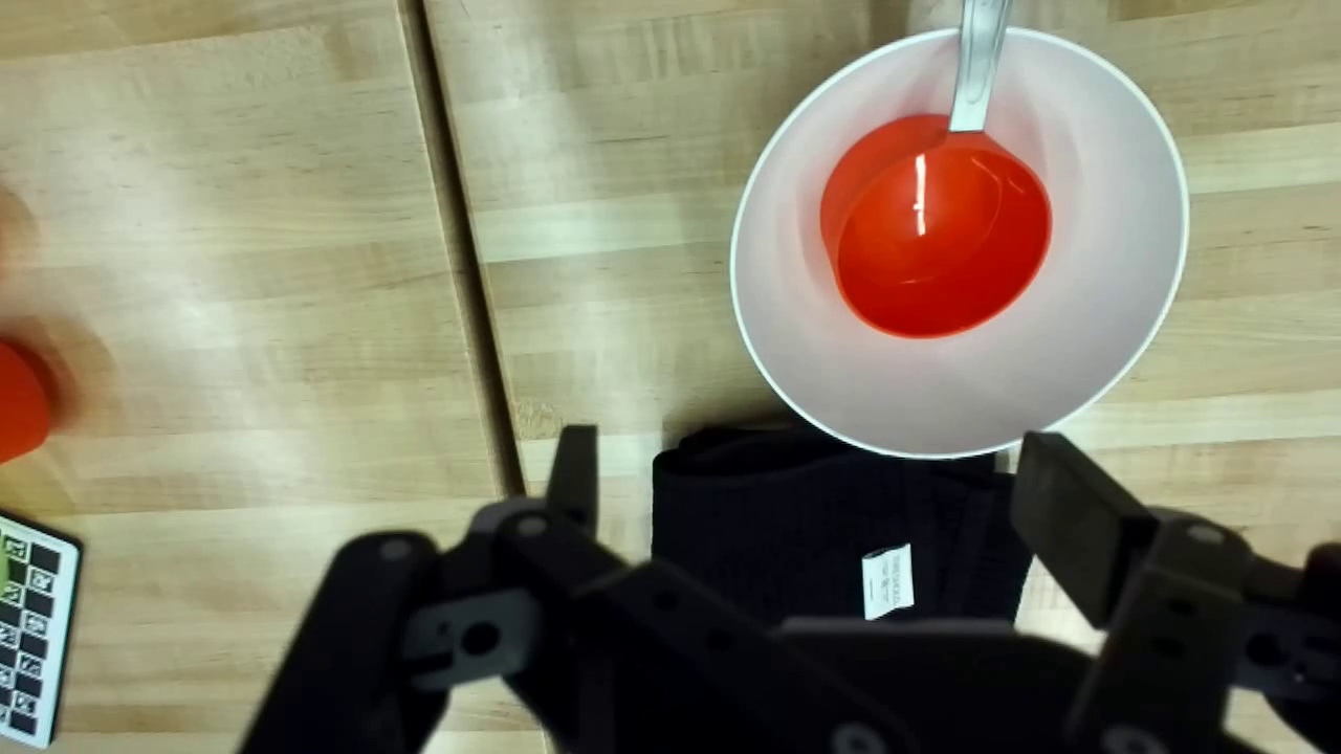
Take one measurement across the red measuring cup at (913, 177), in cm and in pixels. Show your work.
Actual size ≈ 7.9 cm
Endpoints: (822, 197), (1013, 156)
Size in pixels = sqrt((1013 - 822)^2 + (197 - 156)^2) = 195 px
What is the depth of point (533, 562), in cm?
10.6
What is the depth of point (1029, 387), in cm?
35.3
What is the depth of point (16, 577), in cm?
50.3
